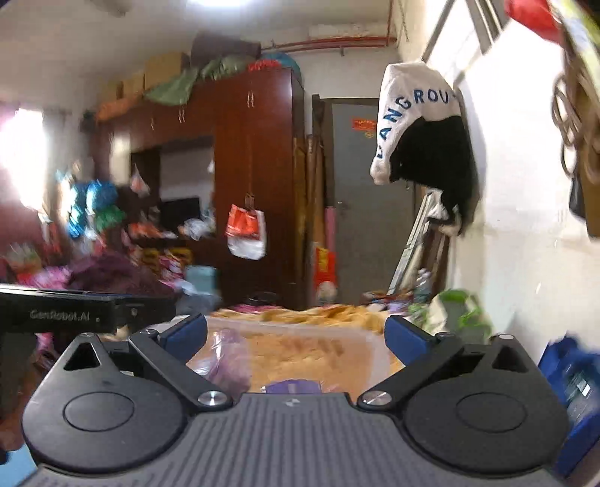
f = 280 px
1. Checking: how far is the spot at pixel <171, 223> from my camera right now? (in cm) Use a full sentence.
The depth of the spot at pixel <171, 223> is 292.0 centimeters.
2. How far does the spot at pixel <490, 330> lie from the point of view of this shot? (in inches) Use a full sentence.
The z-distance from the camera to the spot at pixel <490, 330> is 23.6 inches.
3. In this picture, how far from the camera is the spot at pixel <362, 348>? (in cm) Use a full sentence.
In camera coordinates, the spot at pixel <362, 348> has a depth of 30.6 centimeters.
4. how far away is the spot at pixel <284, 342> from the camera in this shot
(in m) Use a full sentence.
The camera is separated from the spot at pixel <284, 342> by 0.334 meters.
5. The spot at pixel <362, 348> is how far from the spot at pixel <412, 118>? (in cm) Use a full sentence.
Taking depth into account, the spot at pixel <412, 118> and the spot at pixel <362, 348> are 102.4 centimeters apart.
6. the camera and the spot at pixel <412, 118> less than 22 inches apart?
No
